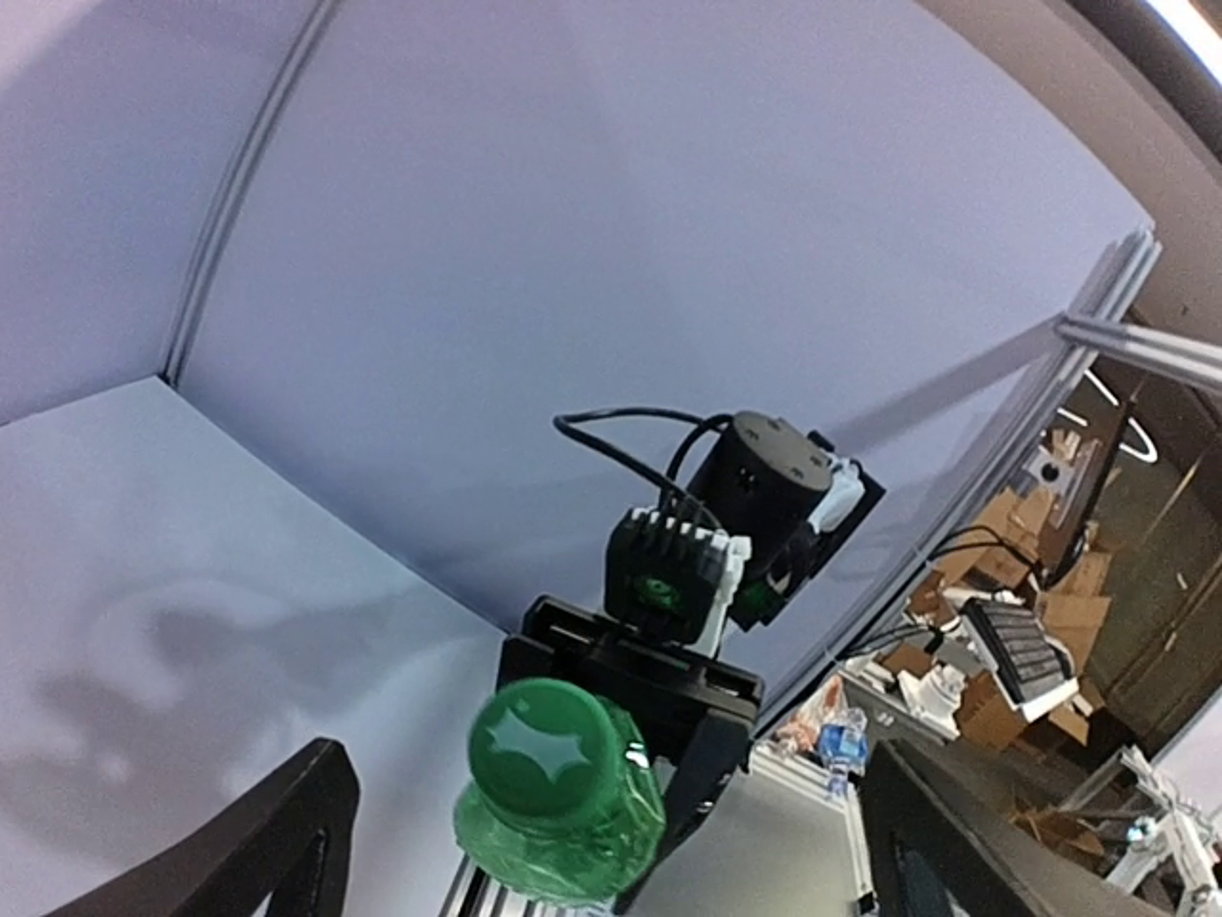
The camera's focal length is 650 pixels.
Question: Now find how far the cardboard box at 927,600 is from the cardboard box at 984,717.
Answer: 328.9 cm.

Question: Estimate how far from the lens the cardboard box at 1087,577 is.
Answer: 333.3 cm.

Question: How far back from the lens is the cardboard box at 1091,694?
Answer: 351.6 cm.

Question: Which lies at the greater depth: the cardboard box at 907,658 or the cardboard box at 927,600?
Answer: The cardboard box at 907,658.

